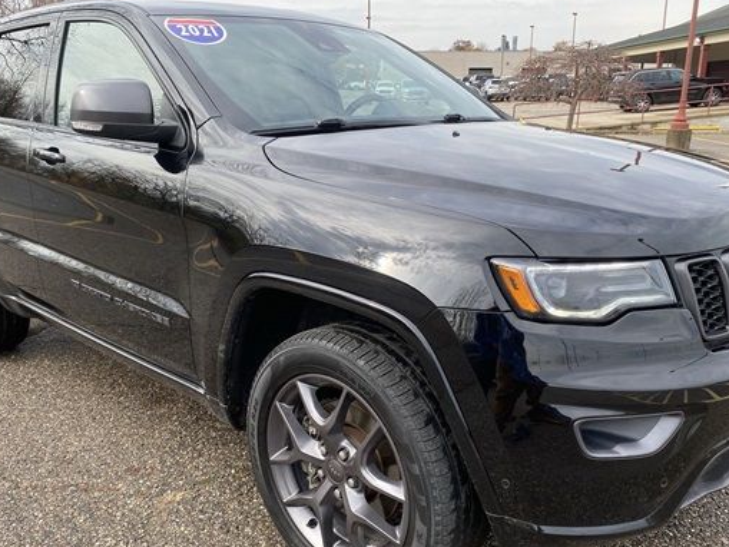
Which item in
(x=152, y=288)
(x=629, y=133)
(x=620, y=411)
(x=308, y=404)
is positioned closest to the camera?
(x=620, y=411)

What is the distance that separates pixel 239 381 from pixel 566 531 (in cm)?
120

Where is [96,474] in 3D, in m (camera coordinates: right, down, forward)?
(-1.08, 0.82, 2.91)

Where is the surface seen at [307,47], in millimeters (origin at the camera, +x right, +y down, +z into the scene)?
(-238, -937, 3039)

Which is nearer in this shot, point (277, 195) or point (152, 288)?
point (277, 195)

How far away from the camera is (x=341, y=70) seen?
3.02 metres

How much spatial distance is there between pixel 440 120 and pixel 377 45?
0.72 metres

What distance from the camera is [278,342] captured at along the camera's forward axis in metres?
2.51

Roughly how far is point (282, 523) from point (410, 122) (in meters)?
1.60

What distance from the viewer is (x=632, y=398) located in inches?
64.5

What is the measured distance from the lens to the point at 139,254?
2668mm

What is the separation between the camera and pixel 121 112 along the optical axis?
7.85ft

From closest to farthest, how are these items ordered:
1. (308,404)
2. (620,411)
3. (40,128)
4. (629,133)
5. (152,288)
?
1. (620,411)
2. (308,404)
3. (152,288)
4. (40,128)
5. (629,133)

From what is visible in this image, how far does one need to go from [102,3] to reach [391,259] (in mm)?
1976

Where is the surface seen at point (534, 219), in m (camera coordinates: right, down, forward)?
(0.42, -0.13, 1.79)

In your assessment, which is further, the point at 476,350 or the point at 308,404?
the point at 308,404

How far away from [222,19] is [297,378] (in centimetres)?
163

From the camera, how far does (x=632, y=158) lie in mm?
2420

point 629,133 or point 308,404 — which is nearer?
point 308,404

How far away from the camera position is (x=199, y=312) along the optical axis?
246 cm

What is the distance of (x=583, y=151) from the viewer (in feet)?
8.08

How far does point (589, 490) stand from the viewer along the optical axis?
1700mm

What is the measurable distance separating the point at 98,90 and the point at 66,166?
71 centimetres
